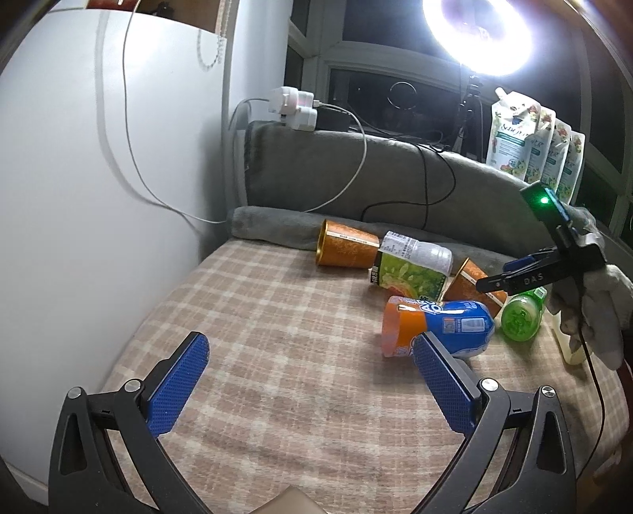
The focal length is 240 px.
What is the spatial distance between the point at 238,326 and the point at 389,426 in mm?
189

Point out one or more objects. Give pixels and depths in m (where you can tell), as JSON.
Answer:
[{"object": "beige plaid cloth", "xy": [276, 356], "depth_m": 0.232}, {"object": "white wall", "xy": [79, 189]}, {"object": "grey blanket", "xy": [316, 185], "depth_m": 0.414}, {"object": "thin cable", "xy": [127, 133]}, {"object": "ring light", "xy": [480, 35]}]

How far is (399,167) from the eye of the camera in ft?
1.187

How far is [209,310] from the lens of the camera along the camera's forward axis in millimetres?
275

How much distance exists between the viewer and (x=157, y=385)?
64 mm

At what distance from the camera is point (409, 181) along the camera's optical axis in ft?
1.207

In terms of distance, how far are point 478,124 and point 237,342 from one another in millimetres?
577

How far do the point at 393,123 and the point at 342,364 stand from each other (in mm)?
1123

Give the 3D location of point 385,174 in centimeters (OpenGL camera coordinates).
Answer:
(12.2, 14.7, -37.5)

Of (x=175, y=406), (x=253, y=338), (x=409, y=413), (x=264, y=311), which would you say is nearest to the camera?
(x=175, y=406)

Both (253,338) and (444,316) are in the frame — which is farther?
(253,338)

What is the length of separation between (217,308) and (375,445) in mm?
231

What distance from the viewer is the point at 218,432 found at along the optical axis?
154 millimetres

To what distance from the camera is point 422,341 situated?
9.7cm

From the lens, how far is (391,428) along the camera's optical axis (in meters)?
0.169

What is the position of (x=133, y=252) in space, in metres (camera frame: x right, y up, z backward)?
(-0.239, 0.015, -0.263)

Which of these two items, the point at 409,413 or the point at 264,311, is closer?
the point at 409,413

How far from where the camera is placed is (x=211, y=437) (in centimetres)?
14.9
